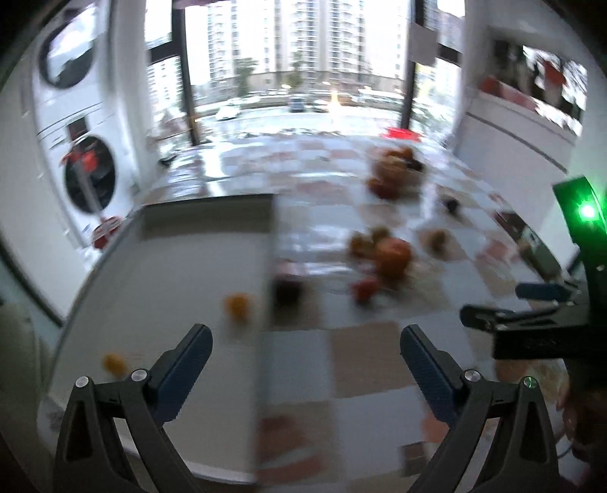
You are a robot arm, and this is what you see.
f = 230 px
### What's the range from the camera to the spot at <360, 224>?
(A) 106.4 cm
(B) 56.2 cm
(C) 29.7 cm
(C) 29.7 cm

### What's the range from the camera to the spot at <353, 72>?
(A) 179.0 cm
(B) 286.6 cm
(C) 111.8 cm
(A) 179.0 cm

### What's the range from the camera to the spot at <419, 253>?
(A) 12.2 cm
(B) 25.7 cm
(B) 25.7 cm

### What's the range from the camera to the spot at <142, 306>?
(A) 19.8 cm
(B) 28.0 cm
(A) 19.8 cm

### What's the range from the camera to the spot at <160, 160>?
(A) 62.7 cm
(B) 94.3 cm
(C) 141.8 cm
(C) 141.8 cm

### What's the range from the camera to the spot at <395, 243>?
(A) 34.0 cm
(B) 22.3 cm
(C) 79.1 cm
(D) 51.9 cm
(B) 22.3 cm

